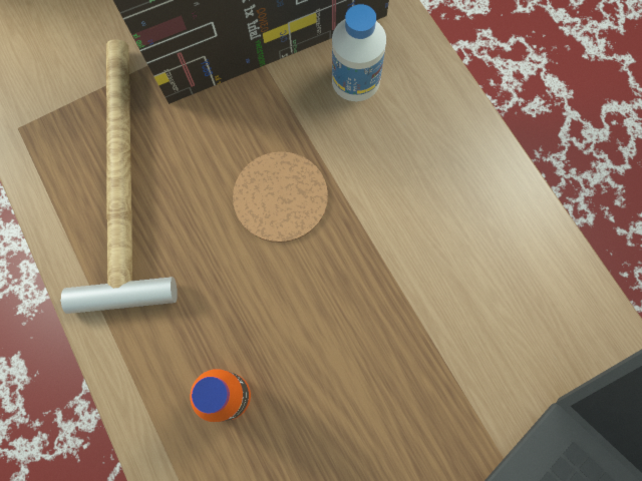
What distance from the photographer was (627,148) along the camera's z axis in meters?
1.597

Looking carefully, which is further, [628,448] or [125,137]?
[125,137]

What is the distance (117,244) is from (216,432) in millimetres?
215

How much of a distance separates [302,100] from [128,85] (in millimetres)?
197

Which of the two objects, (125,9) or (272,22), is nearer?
(125,9)

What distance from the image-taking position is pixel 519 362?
59.4 cm

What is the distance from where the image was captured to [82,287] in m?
0.600

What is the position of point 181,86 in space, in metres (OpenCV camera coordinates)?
(-0.155, -0.171, 0.656)

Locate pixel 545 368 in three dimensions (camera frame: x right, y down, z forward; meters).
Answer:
(0.225, 0.128, 0.592)

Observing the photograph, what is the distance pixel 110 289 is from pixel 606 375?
0.475m

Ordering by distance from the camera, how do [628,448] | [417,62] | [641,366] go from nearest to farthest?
1. [641,366]
2. [628,448]
3. [417,62]

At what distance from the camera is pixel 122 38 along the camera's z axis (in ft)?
2.302

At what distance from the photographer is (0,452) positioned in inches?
55.56

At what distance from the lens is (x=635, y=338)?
0.598m

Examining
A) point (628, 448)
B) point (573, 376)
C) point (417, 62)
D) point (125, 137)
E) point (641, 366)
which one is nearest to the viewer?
point (641, 366)

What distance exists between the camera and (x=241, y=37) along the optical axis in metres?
0.622

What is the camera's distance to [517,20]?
1710 mm

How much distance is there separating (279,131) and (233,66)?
0.293 feet

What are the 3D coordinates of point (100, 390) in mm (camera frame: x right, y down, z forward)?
(-221, 151, 592)

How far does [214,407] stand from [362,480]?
6.80 inches

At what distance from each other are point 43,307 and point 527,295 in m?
1.287

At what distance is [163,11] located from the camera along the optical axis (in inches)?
21.24

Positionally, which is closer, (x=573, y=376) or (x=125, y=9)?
(x=125, y=9)
